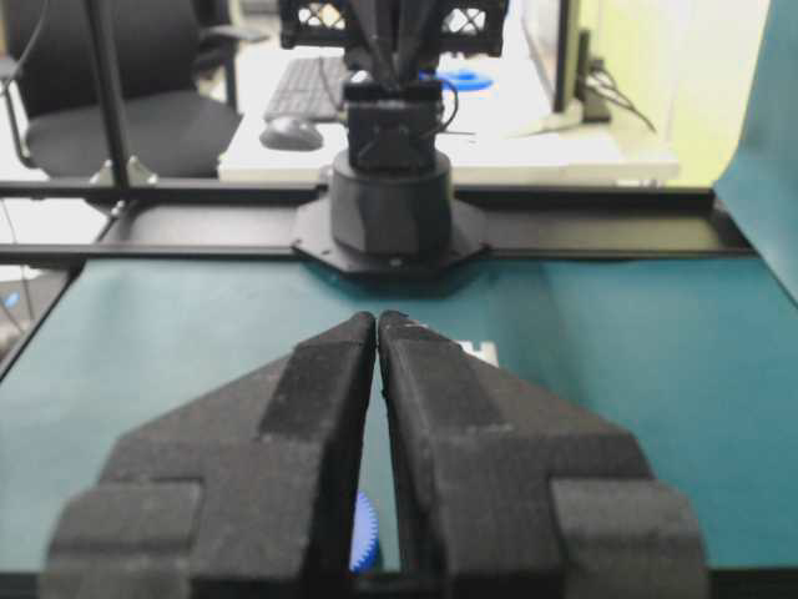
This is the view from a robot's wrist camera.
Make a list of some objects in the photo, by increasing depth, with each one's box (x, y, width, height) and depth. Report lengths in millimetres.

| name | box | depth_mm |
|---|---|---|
| gray computer mouse | [261, 116, 63, 35] | 1037 |
| computer keyboard | [264, 57, 86, 65] | 1240 |
| black office chair | [2, 0, 239, 177] | 1704 |

